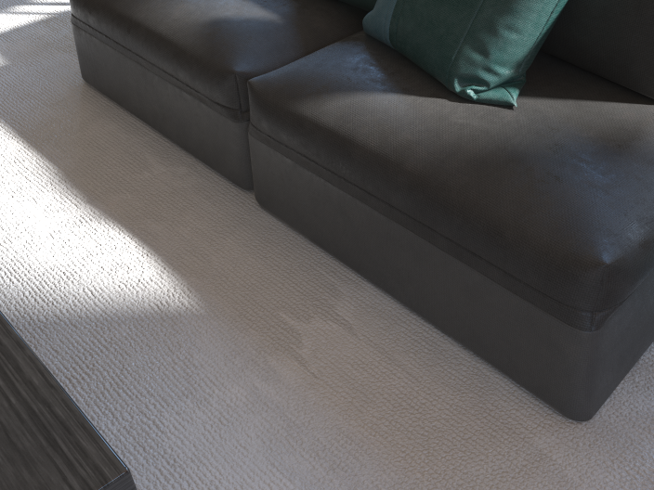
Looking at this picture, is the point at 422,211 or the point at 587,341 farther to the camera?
the point at 422,211

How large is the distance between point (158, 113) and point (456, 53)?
1.04 metres

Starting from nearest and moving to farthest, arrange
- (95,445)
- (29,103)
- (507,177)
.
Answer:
(95,445), (507,177), (29,103)

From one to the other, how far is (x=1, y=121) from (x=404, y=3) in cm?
147

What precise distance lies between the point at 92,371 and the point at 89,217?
0.57 meters

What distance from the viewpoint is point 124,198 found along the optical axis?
223cm

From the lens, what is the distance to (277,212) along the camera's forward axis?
2063mm

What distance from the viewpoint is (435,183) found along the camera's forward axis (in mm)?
1578

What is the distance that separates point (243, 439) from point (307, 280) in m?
0.45

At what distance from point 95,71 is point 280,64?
0.87 m

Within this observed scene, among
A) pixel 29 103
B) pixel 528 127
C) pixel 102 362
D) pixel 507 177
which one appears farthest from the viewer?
pixel 29 103

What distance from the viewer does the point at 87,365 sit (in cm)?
174

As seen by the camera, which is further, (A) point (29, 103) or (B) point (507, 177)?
(A) point (29, 103)

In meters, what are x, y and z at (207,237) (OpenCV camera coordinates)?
(-0.29, -0.02, 2.05)

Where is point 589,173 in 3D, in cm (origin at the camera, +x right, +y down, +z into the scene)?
(48, -13, 149)

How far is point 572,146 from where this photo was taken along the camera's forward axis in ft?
5.11

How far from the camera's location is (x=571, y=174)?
149 cm

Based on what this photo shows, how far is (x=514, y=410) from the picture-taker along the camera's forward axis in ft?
5.11

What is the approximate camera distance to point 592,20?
5.63 feet

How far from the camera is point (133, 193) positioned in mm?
2245

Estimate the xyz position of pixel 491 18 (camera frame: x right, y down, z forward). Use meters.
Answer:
(0.34, -0.46, 1.65)

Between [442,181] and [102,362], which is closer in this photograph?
[442,181]

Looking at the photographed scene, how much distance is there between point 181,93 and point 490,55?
36.4 inches
